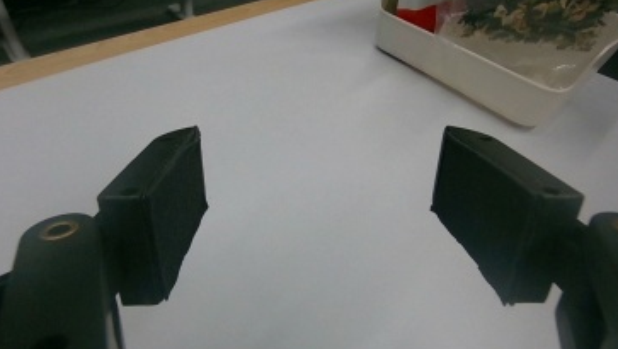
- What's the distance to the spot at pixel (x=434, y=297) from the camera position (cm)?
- about 24.0 cm
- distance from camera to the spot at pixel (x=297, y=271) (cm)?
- about 23.7 cm
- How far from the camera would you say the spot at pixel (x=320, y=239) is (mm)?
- about 257 mm
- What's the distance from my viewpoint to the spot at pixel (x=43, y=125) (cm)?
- about 29.7 cm
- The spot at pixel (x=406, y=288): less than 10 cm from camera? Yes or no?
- no
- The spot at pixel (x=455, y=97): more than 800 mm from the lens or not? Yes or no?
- no
